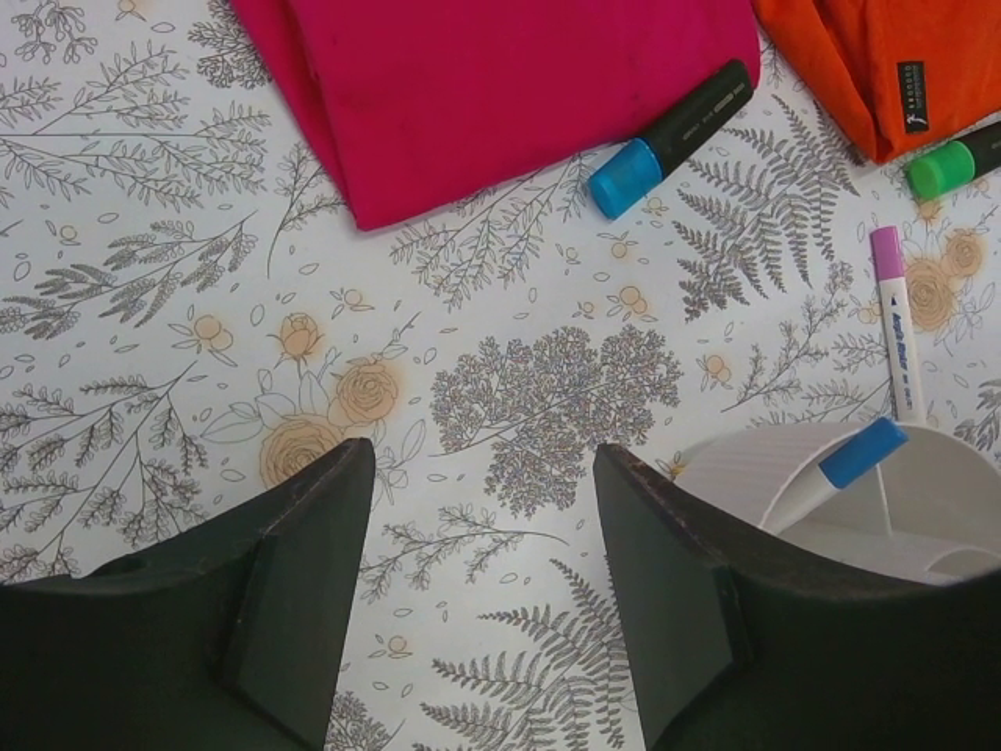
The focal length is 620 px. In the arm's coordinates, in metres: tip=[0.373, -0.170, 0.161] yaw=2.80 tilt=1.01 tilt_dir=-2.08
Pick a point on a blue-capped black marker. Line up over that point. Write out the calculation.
Blue-capped black marker: at (671, 138)
Going straight down, the gripper lands at: (407, 453)
Offset right in the picture ≈ 0.125 m
Offset up in the picture ≈ 0.156 m
Picture right, in the arm's axes = (cos(yaw), sin(yaw)) = (cos(2.80), sin(2.80)) = (-0.942, 0.335)
Picture up, in the arm's axes = (-sin(yaw), cos(yaw)) = (-0.335, -0.942)
Move = offset right * picture right + offset up * picture up = 0.125 * (-0.942, 0.335) + 0.156 * (-0.335, -0.942) = (-0.170, -0.105) m
Goal = tip + move = (0.373, -0.170) + (-0.170, -0.105) = (0.203, -0.275) m
Length of the move = sqrt((-0.170)^2 + (-0.105)^2) = 0.200 m
Lined up already (within 0.02 m)? 0.200 >= 0.02, so no
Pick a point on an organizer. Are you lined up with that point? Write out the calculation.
Organizer: at (782, 468)
Going straight down, the gripper lands at: (407, 453)
Offset right in the picture ≈ 0.128 m
Offset up in the picture ≈ -0.005 m
Picture right, in the arm's axes = (cos(yaw), sin(yaw)) = (cos(2.80), sin(2.80)) = (-0.942, 0.335)
Picture up, in the arm's axes = (-sin(yaw), cos(yaw)) = (-0.335, -0.942)
Move = offset right * picture right + offset up * picture up = 0.128 * (-0.942, 0.335) + (-0.005) * (-0.335, -0.942) = (-0.119, 0.048) m
Goal = tip + move = (0.373, -0.170) + (-0.119, 0.048) = (0.254, -0.122) m
Length of the move = sqrt((-0.119)^2 + 0.048^2) = 0.128 m
Lined up (within 0.02 m)? 0.128 >= 0.02, so no
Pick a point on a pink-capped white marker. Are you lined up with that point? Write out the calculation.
Pink-capped white marker: at (895, 319)
Going straight down, the gripper lands at: (407, 453)
Offset right in the picture ≈ 0.277 m
Offset up in the picture ≈ 0.076 m
Picture right, in the arm's axes = (cos(yaw), sin(yaw)) = (cos(2.80), sin(2.80)) = (-0.942, 0.335)
Picture up, in the arm's axes = (-sin(yaw), cos(yaw)) = (-0.335, -0.942)
Move = offset right * picture right + offset up * picture up = 0.277 * (-0.942, 0.335) + 0.076 * (-0.335, -0.942) = (-0.286, 0.021) m
Goal = tip + move = (0.373, -0.170) + (-0.286, 0.021) = (0.087, -0.149) m
Length of the move = sqrt((-0.286)^2 + 0.021^2) = 0.287 m
Lined up (within 0.02 m)? 0.287 >= 0.02, so no
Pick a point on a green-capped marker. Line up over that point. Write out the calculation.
Green-capped marker: at (953, 161)
Going straight down, the gripper lands at: (407, 453)
Offset right in the picture ≈ 0.313 m
Offset up in the picture ≈ 0.168 m
Picture right, in the arm's axes = (cos(yaw), sin(yaw)) = (cos(2.80), sin(2.80)) = (-0.942, 0.335)
Picture up, in the arm's axes = (-sin(yaw), cos(yaw)) = (-0.335, -0.942)
Move = offset right * picture right + offset up * picture up = 0.313 * (-0.942, 0.335) + 0.168 * (-0.335, -0.942) = (-0.351, -0.053) m
Goal = tip + move = (0.373, -0.170) + (-0.351, -0.053) = (0.022, -0.223) m
Length of the move = sqrt((-0.351)^2 + (-0.053)^2) = 0.355 m
Lined up already (within 0.02 m)? 0.355 >= 0.02, so no
